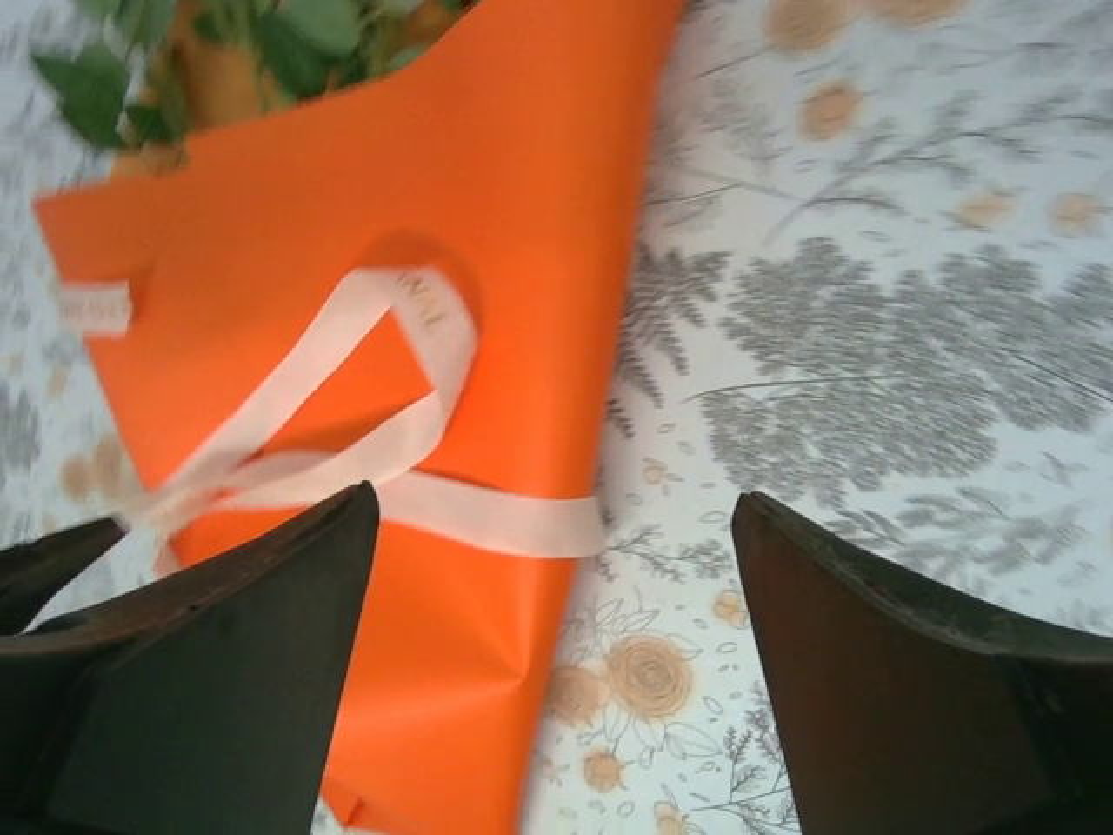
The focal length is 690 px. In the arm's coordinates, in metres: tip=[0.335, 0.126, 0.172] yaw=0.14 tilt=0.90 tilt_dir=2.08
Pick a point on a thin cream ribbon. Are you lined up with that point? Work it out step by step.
Thin cream ribbon: at (221, 477)
Spot straight below the gripper: (708, 442)
Gap right in the image ≈ -0.242 m
Gap up in the image ≈ -0.024 m
Image right, in the arm's axes = (cos(yaw), sin(yaw)) = (cos(0.14), sin(0.14)) = (0.990, 0.140)
Image up, in the arm's axes = (-sin(yaw), cos(yaw)) = (-0.140, 0.990)
Move = gap right × image right + gap up × image up = -0.242 × (0.990, 0.140) + (-0.024) × (-0.140, 0.990) = (-0.236, -0.058) m
Goal = tip + move = (0.335, 0.126) + (-0.236, -0.058) = (0.099, 0.068) m
Length of the move = √((-0.236)² + (-0.058)²) = 0.243 m
Lined up (within 0.02 m)? 0.243 ≥ 0.02, so no
